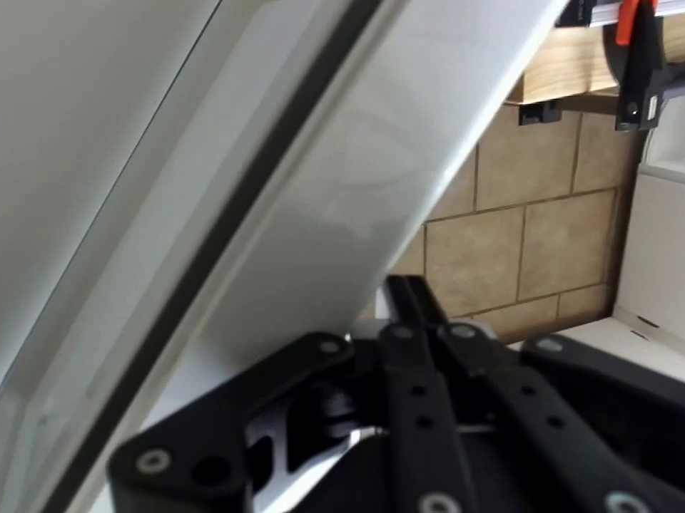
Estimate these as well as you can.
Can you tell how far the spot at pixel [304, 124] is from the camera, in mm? 116 mm
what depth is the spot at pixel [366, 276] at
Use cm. 13 cm
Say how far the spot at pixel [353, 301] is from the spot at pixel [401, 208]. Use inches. 1 in
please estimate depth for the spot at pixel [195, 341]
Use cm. 12 cm
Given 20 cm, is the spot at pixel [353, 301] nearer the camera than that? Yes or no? yes
